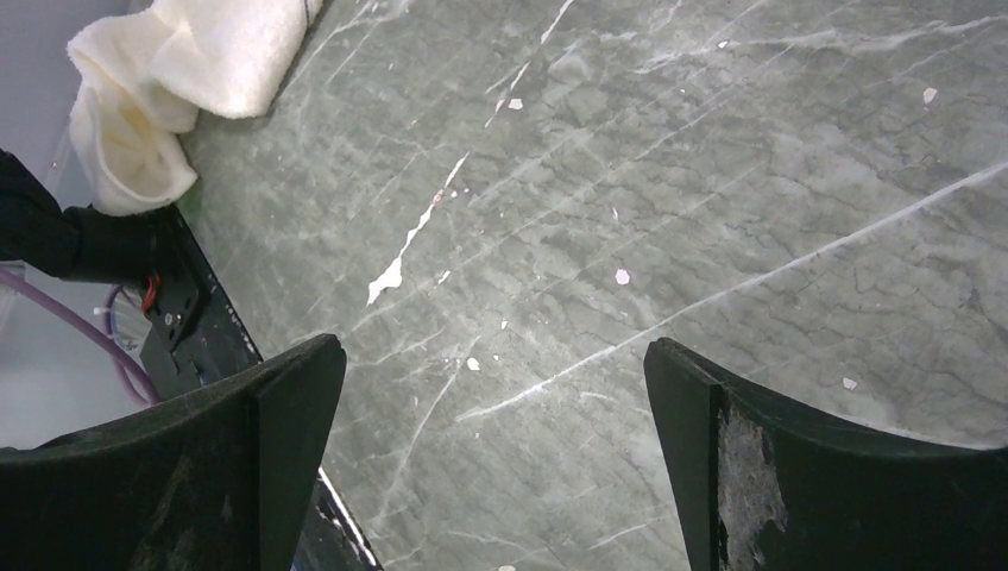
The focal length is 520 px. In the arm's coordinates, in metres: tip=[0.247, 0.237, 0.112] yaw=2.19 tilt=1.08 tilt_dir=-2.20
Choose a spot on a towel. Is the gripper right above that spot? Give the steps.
Towel: pixel (180, 58)
Spot straight below the gripper: (620, 347)
Gap right in the image ≈ -0.342 m
Gap up in the image ≈ 0.228 m
Image right, in the arm's axes = (cos(yaw), sin(yaw)) = (cos(2.19), sin(2.19)) = (-0.580, 0.814)
Image up, in the arm's axes = (-sin(yaw), cos(yaw)) = (-0.814, -0.580)
Move = gap right * image right + gap up * image up = -0.342 * (-0.580, 0.814) + 0.228 * (-0.814, -0.580) = (0.013, -0.411) m
Target = tip + move = (0.247, 0.237) + (0.013, -0.411) = (0.260, -0.174) m
Length of the move = sqrt(0.013^2 + (-0.411)^2) = 0.411 m
Lined up (within 0.02 m)? 0.411 >= 0.02, so no
